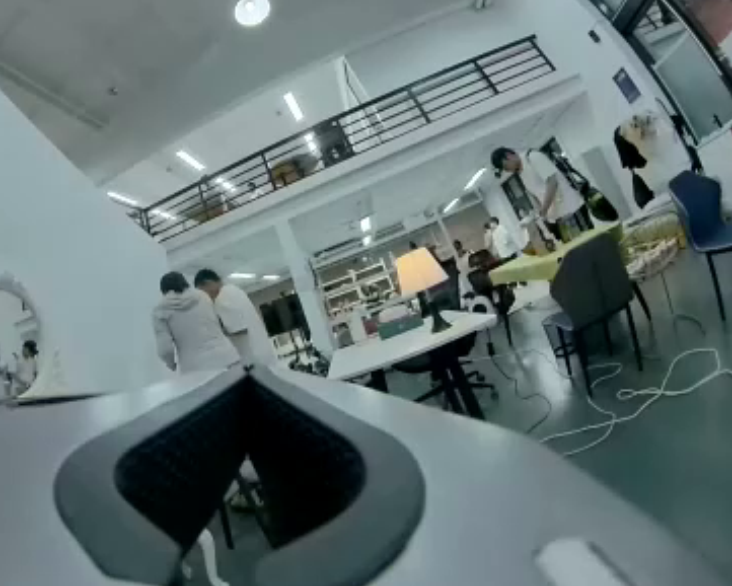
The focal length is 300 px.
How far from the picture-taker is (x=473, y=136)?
4.225 meters

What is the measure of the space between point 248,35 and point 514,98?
4.639 m

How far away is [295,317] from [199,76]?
5.104 m

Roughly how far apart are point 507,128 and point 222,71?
4979 millimetres

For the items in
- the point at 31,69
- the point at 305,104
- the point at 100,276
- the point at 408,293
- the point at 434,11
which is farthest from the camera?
the point at 305,104

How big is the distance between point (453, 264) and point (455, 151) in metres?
2.815

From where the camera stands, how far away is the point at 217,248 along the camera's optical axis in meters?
4.367

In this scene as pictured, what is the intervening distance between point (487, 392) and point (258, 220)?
3.587m

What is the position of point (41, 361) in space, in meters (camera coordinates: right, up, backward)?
(-1.635, -0.502, -1.069)

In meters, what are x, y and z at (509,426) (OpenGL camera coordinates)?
(0.848, -0.775, -1.832)

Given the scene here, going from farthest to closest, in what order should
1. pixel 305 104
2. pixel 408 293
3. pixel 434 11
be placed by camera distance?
pixel 305 104, pixel 434 11, pixel 408 293

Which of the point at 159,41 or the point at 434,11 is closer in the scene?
the point at 159,41

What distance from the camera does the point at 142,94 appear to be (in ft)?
12.927

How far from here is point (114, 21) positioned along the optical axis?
2359mm

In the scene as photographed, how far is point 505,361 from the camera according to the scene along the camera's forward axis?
111.81 inches

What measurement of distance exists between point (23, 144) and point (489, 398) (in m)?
3.666

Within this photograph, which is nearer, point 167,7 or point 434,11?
point 167,7

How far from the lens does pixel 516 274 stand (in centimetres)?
257.8

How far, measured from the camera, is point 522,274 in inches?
97.84

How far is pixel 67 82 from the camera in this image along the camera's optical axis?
272.3cm

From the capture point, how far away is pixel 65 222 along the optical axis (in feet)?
4.489

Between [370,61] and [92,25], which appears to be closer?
[92,25]

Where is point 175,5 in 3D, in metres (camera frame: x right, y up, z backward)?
(-2.592, 4.363, -2.707)
